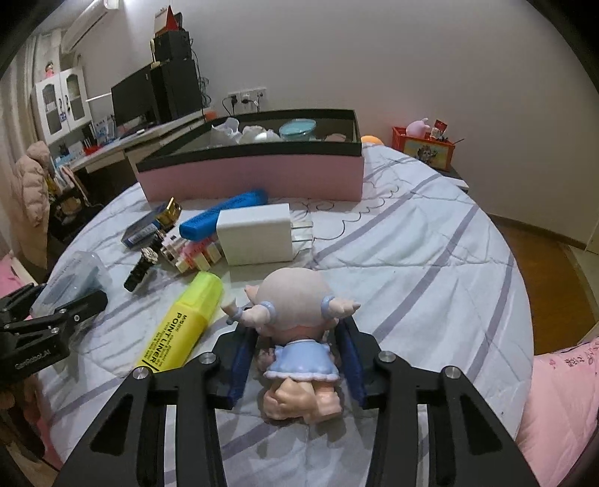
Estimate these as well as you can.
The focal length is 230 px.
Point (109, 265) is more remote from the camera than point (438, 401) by 11.9 centimeters.
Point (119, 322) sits 12.6 centimeters from the camera.
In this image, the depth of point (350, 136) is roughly 35.1 centimeters.
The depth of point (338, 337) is 9.9 centimeters.
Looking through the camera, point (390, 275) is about 14.0 centimeters away.
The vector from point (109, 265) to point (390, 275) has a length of 24.6 centimeters.
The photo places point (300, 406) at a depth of 7.2 centimeters.
